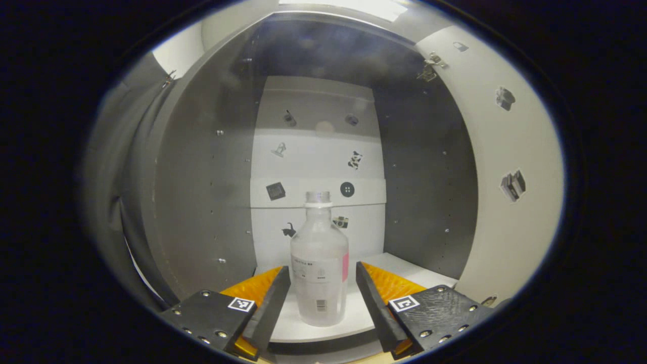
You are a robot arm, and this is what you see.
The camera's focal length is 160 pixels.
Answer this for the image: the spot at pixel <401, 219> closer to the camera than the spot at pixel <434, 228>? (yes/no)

No

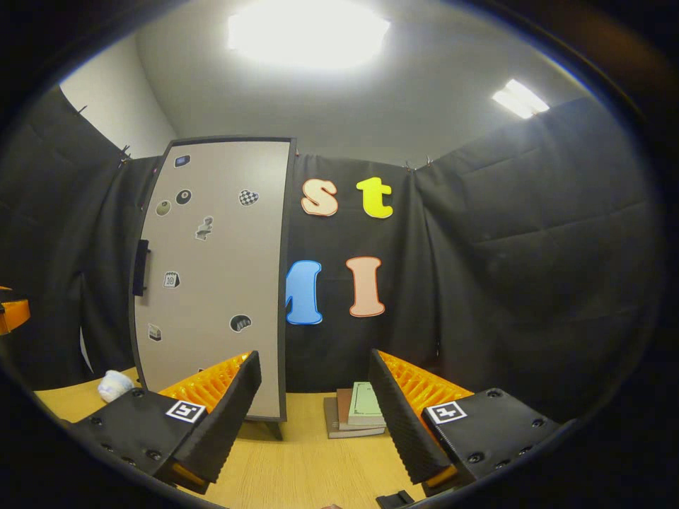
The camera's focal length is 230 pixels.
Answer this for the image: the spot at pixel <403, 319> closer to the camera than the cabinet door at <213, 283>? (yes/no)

No

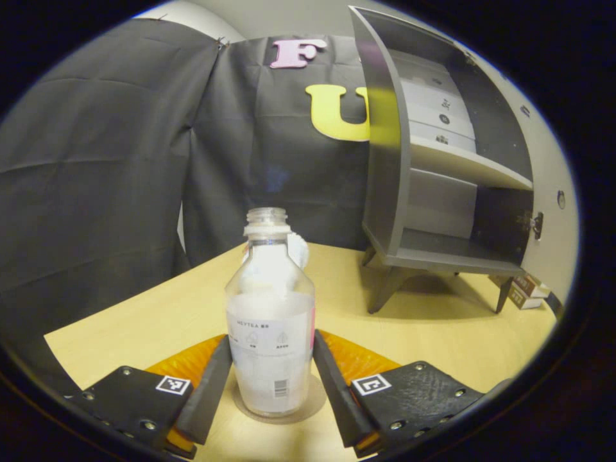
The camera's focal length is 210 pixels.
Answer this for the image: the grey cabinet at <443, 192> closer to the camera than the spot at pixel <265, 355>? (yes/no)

No

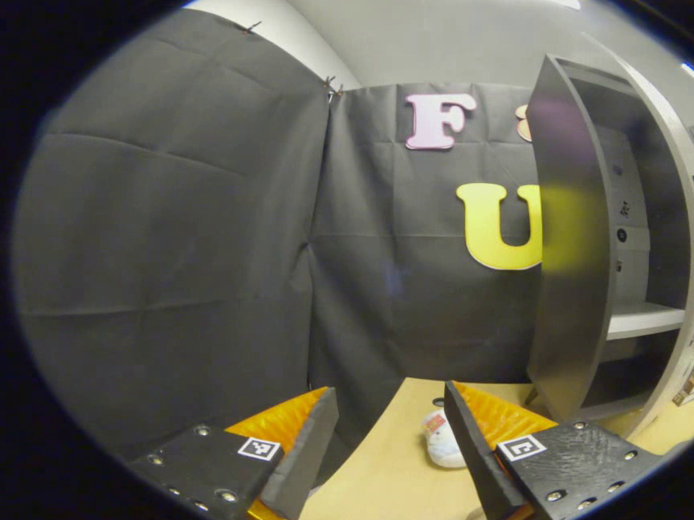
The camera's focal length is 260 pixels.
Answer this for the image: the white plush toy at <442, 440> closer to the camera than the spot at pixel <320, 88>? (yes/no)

Yes

